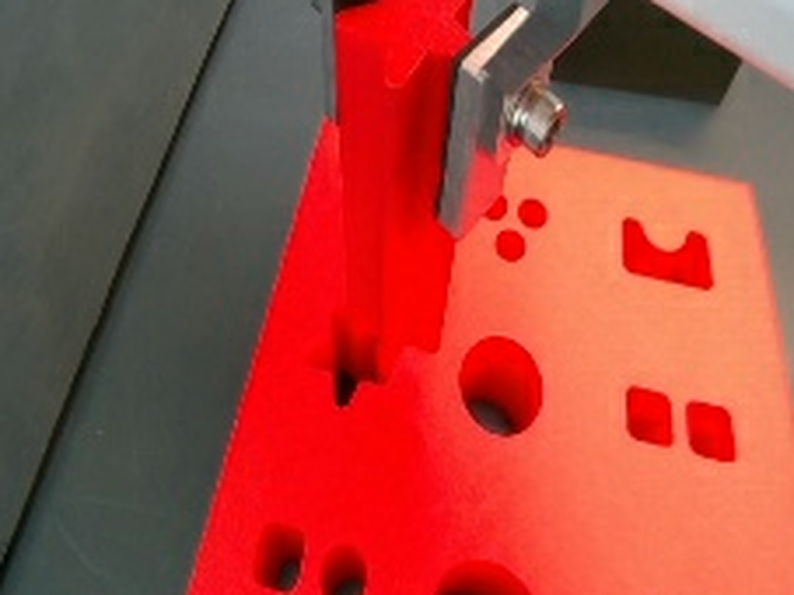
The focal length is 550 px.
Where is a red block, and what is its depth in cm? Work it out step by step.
Location: (634, 495)
Endpoints: (243, 412), (788, 412)
Size in pixels = 788 - 243 = 545 px
True size: about 22.9 cm
Depth = focal length * true size / size in pixels = 550 * 22.9 / 545 = 23.1 cm
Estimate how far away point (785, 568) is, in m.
0.202
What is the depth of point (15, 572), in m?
0.251
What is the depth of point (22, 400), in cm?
26.4
